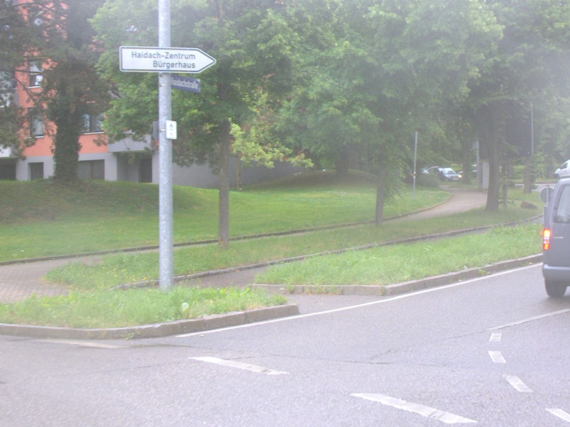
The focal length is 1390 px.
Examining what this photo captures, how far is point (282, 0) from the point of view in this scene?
3191 cm

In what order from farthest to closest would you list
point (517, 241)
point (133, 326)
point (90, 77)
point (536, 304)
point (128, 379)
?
point (90, 77), point (517, 241), point (536, 304), point (133, 326), point (128, 379)

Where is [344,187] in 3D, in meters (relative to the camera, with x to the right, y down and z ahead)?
(3.06, -1.34, 70.99)

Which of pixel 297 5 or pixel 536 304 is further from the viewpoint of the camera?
pixel 297 5

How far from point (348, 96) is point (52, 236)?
8952 millimetres

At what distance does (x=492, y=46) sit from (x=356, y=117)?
4.44 m

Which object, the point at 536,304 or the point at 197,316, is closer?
the point at 197,316

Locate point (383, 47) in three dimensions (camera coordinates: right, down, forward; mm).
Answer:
(2758, -4594, 38740)

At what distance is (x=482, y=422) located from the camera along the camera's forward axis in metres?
9.86

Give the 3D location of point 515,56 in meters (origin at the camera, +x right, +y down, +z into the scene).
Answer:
(7.74, -5.24, 46.66)

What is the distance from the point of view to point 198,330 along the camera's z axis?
53.5 ft

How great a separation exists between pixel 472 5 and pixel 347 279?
1625 cm

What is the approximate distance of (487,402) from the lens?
10.8 m

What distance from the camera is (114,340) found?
1565 centimetres

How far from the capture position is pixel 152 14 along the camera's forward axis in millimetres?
32222

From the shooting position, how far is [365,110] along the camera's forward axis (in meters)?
39.6

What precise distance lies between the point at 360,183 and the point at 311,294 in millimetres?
49256

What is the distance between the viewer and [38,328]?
16389 millimetres

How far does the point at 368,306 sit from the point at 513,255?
737cm

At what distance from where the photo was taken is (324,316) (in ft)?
61.3

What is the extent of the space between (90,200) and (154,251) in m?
12.4

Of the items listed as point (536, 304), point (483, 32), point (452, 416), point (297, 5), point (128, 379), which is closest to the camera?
point (452, 416)
